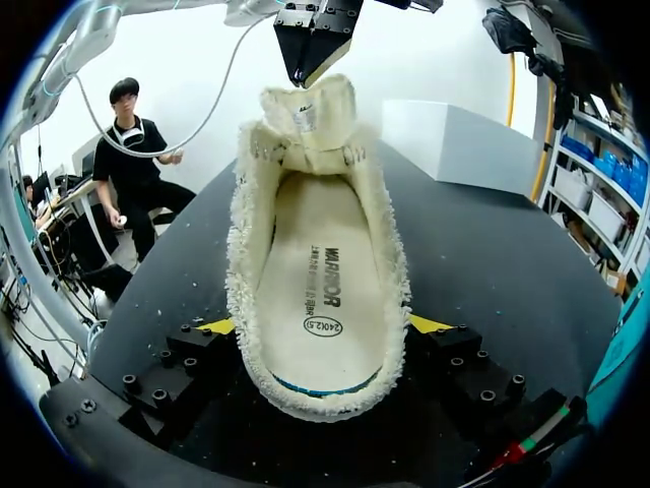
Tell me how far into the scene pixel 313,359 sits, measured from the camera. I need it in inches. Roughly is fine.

3

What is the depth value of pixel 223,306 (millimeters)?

128

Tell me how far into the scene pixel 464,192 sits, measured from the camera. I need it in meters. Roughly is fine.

0.30

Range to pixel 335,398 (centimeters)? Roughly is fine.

6

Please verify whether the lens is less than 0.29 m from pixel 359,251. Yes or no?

Yes

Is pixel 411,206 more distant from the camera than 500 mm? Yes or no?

No

